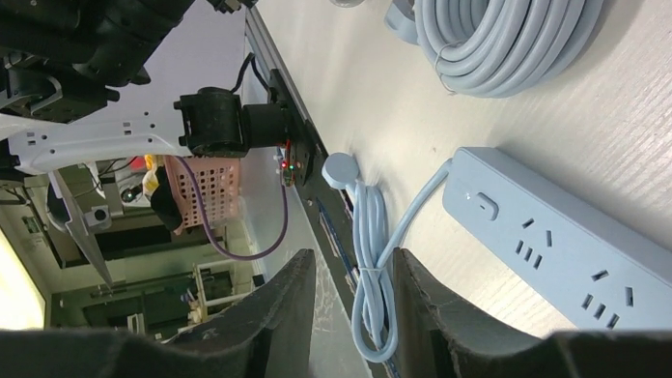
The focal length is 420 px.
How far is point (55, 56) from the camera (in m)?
0.271
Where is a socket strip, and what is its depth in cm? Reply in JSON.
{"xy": [619, 284], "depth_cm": 16.8}
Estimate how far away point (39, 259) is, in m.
4.371
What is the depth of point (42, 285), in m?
4.420
